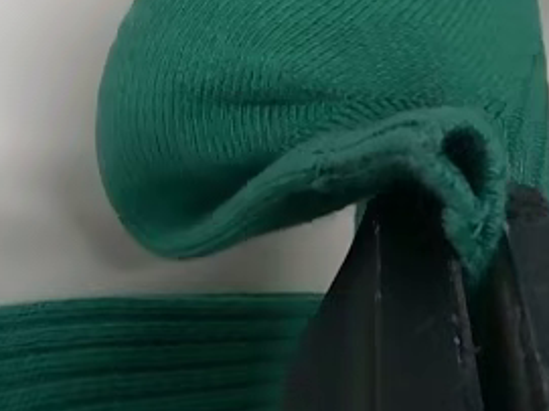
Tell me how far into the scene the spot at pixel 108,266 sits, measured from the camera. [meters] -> Approximately 0.117 meters.
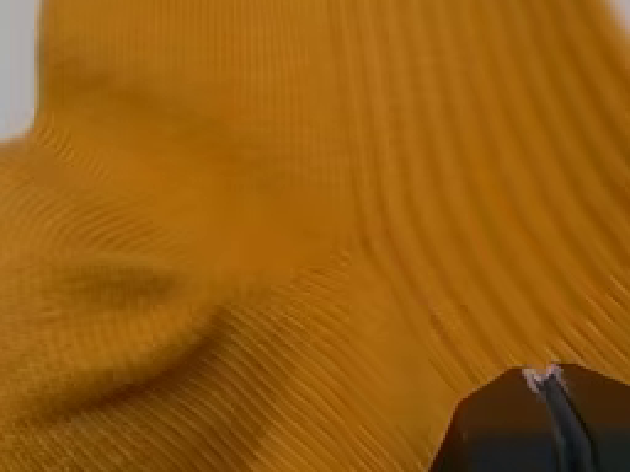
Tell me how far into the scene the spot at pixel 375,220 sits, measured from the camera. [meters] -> Approximately 0.121 meters.
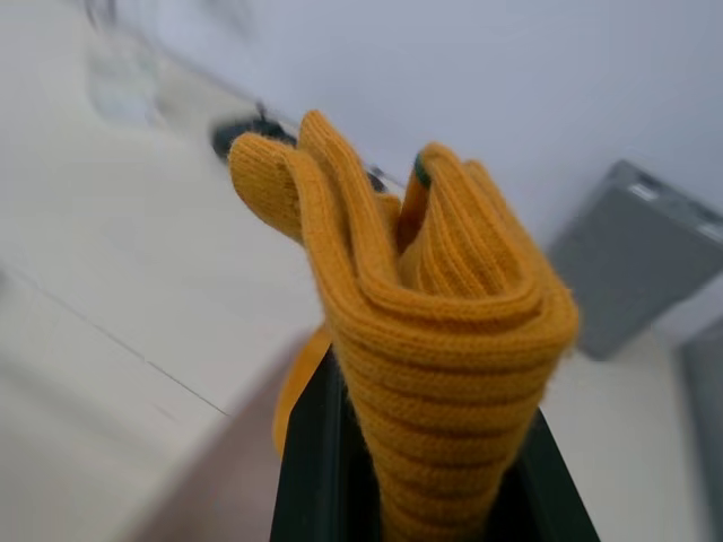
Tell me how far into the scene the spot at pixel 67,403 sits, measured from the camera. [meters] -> Approximately 0.280 meters.
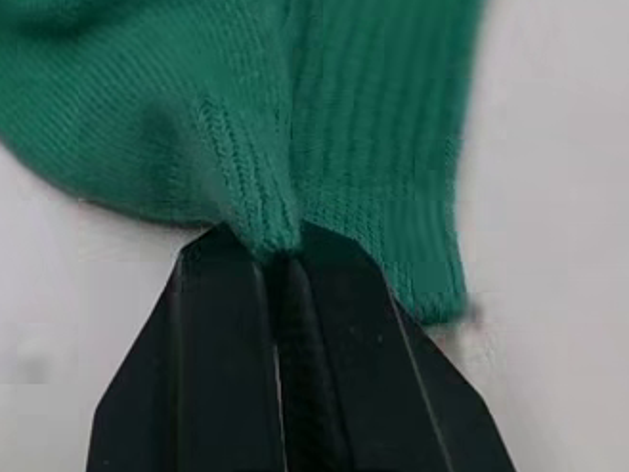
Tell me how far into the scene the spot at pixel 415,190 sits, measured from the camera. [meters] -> Approximately 0.111 meters.
